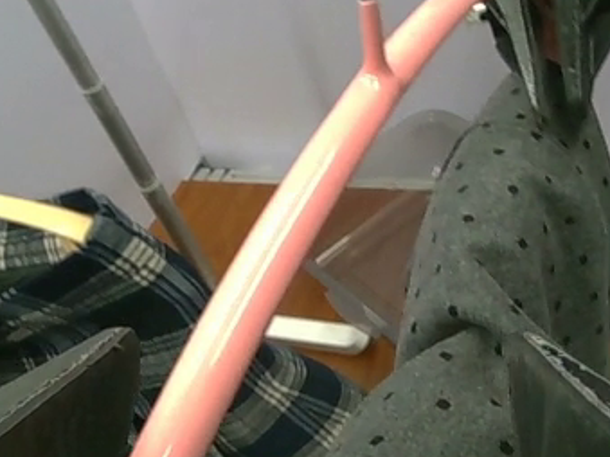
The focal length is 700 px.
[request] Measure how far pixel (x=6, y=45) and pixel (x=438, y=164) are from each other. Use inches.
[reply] From pixel (x=6, y=45) to pixel (x=438, y=164) it is 22.7in.
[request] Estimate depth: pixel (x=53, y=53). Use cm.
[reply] Pixel (x=53, y=53) has a depth from the camera of 92.1cm.
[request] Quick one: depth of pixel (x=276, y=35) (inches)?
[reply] Pixel (x=276, y=35) sits 38.5in from the camera.
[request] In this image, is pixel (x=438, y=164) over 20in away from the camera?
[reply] Yes
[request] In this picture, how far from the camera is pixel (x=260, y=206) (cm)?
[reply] In camera coordinates, pixel (x=260, y=206) has a depth of 106.2cm.
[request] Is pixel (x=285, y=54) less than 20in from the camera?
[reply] No
